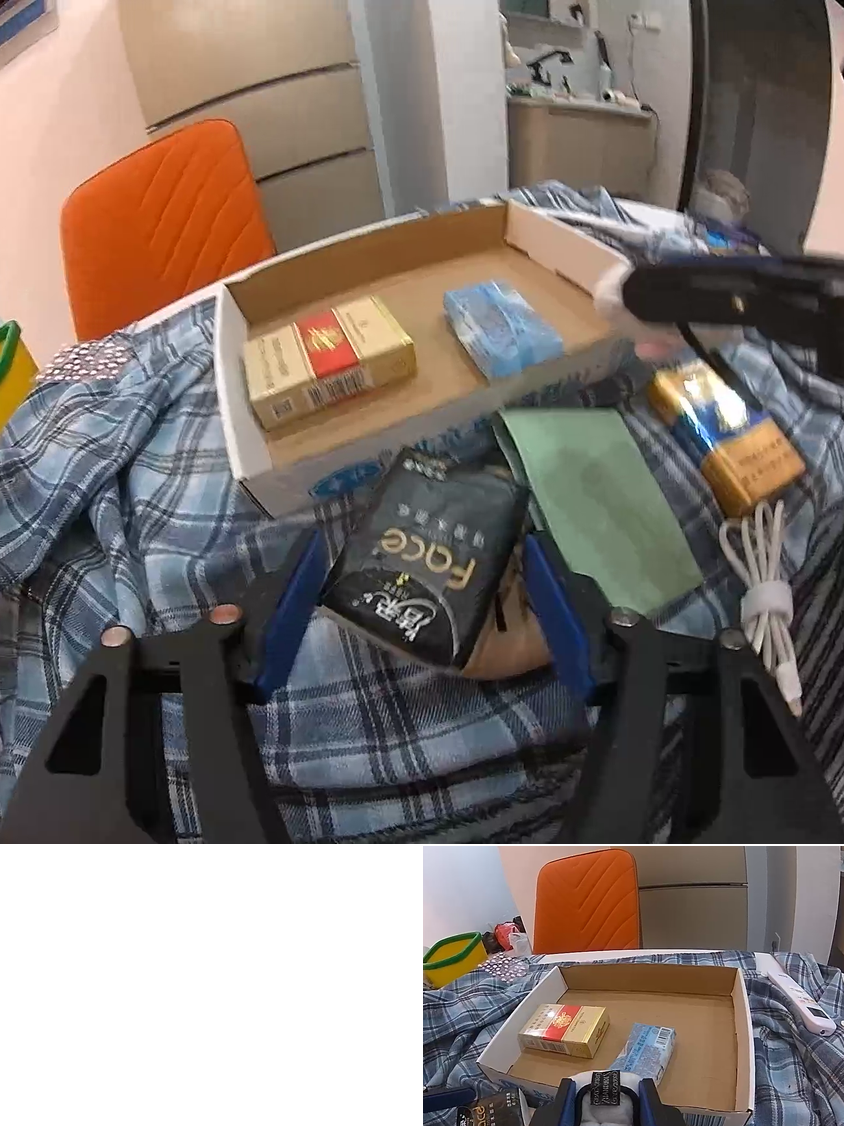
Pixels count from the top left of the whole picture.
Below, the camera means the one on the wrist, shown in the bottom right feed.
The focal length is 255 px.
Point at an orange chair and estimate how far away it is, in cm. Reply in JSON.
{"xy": [587, 903], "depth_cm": 59.8}
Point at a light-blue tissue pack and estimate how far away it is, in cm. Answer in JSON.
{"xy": [646, 1049], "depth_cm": 21.8}
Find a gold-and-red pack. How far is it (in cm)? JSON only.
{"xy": [565, 1031], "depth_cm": 26.0}
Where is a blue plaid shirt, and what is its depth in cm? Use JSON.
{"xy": [814, 1072], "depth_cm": 16.8}
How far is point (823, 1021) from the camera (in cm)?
18.0
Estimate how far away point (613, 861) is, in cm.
50.6
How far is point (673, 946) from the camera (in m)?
1.044
